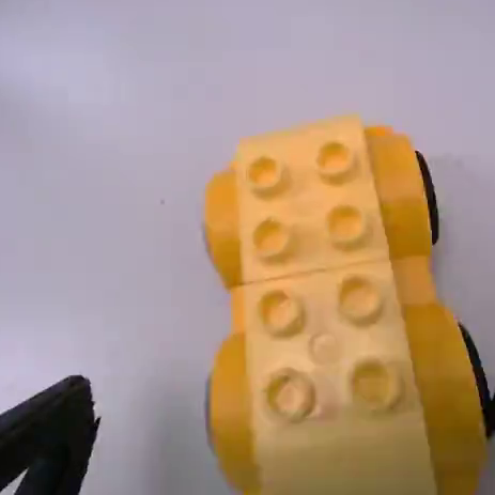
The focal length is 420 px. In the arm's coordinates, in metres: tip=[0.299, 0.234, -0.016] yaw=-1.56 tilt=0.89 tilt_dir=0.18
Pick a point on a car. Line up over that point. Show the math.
Car: at (322, 302)
Spot straight below the gripper: (295, 397)
Error right in the picture ≈ 0.009 m
Error up in the picture ≈ 0.017 m
Picture right, in the arm's axes = (cos(yaw), sin(yaw)) = (cos(-1.56), sin(-1.56)) = (0.011, -1.000)
Picture up, in the arm's axes = (-sin(yaw), cos(yaw)) = (1.000, 0.011)
Move = error right * picture right + error up * picture up = 0.009 * (0.011, -1.000) + 0.017 * (1.000, 0.011) = (0.017, -0.009) m
Goal = tip + move = (0.299, 0.234) + (0.017, -0.009) = (0.316, 0.225) m
Length of the move = sqrt(0.017^2 + (-0.009)^2) = 0.019 m
Already lined up (within 0.02 m)? 0.019 < 0.02, so yes
